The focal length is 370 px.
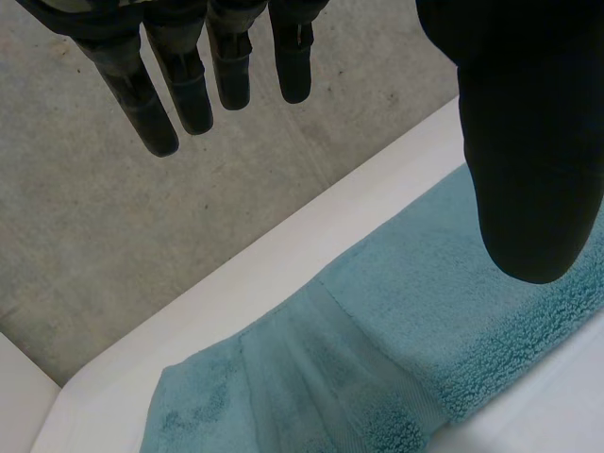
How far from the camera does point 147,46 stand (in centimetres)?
57.5

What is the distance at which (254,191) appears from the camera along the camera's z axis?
665 millimetres

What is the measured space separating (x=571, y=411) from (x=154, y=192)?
590 mm

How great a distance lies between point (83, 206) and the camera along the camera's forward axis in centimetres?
57.6

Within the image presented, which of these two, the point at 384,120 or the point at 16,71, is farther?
the point at 384,120

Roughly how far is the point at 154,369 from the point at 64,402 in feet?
0.606

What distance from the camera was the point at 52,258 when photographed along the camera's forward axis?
57.2 centimetres

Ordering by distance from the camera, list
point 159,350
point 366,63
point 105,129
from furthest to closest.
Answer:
point 366,63 → point 105,129 → point 159,350

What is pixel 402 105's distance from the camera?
0.744 metres

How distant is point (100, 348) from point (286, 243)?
361 mm

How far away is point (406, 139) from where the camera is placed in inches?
28.30

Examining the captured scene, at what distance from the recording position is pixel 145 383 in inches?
16.80

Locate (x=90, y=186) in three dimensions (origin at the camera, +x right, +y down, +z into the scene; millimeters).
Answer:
(-333, -68, 575)

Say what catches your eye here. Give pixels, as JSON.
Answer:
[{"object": "towel", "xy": [425, 311]}]

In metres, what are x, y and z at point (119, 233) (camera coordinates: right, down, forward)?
(-0.298, 0.006, 0.599)

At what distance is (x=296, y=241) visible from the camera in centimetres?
56.5

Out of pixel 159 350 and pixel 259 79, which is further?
pixel 259 79

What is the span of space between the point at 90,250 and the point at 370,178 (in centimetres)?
47.3
